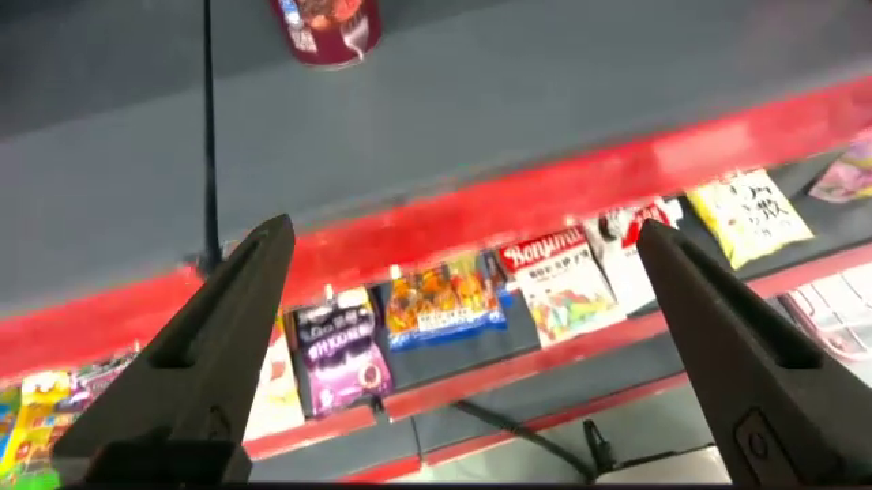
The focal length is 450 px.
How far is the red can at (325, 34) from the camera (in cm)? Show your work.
Real size ≈ 5.9 cm
Edges: (288, 34), (380, 34)
Size in pixels = 380 - 288 = 92 px
Depth = focal length × real size / size in pixels = 450 × 5.9 / 92 = 28.9 cm
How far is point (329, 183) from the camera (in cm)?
24.1
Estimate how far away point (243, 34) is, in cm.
32.3
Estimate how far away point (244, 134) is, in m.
0.27
